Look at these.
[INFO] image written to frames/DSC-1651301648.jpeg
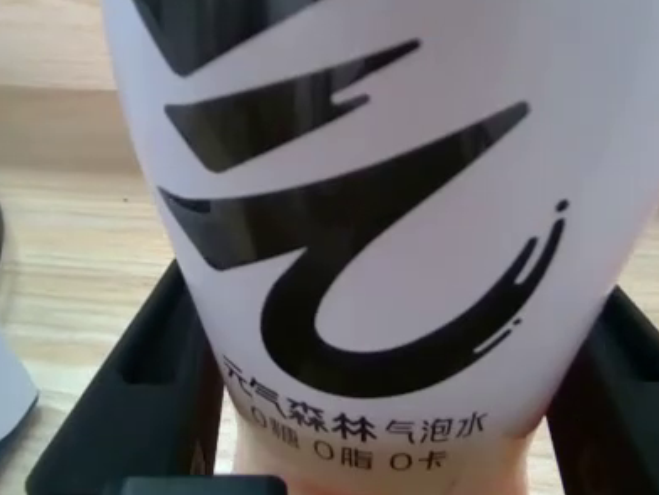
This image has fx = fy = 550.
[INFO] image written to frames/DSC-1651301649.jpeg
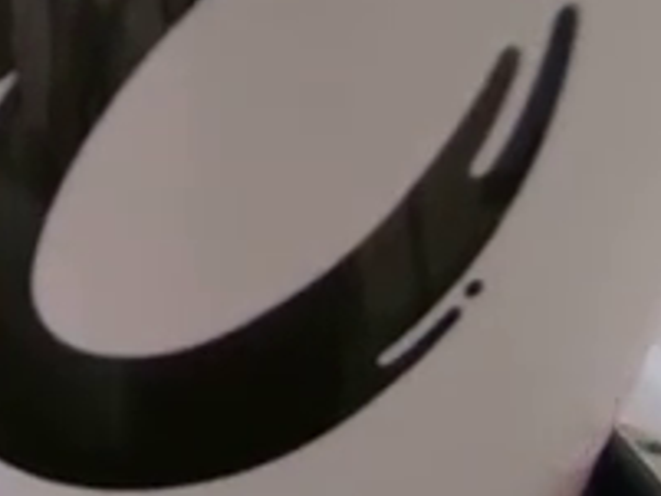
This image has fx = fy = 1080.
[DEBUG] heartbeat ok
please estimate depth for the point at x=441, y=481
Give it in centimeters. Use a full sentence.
Measured from the camera, the point at x=441, y=481 is 6.9 centimetres away.

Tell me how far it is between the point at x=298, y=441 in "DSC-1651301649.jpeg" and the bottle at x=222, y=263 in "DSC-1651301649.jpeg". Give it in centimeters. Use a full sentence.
A straight line from the point at x=298, y=441 in "DSC-1651301649.jpeg" to the bottle at x=222, y=263 in "DSC-1651301649.jpeg" would be 1.3 centimetres long.

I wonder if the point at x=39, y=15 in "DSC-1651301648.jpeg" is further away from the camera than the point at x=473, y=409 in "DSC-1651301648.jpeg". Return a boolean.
true

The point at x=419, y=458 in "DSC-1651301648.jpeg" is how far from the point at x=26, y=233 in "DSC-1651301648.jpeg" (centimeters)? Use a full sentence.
A string stretched from the point at x=26, y=233 in "DSC-1651301648.jpeg" to the point at x=419, y=458 in "DSC-1651301648.jpeg" would measure 29.3 centimetres.

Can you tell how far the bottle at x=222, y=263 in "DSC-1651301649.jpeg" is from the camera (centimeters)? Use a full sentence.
The scene depth at the bottle at x=222, y=263 in "DSC-1651301649.jpeg" is 5.8 centimetres.

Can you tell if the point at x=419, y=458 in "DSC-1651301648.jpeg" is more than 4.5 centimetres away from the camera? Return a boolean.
true

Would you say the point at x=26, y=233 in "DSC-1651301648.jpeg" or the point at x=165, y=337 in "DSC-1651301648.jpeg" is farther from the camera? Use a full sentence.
Between the point at x=165, y=337 in "DSC-1651301648.jpeg" and the point at x=26, y=233 in "DSC-1651301648.jpeg", the one that lies farther from the camera is the point at x=26, y=233 in "DSC-1651301648.jpeg".

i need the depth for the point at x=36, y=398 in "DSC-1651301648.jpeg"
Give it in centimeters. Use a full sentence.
Seen from the camera, the point at x=36, y=398 in "DSC-1651301648.jpeg" lies at a depth of 20.6 centimetres.

